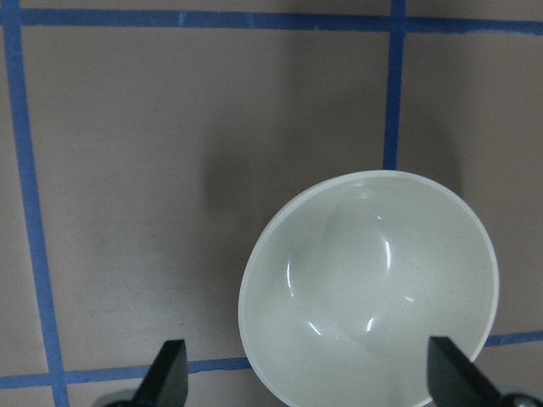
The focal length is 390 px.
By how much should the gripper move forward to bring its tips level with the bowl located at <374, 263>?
About 0.128m, forward only.

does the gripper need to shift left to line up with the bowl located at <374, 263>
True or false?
False.

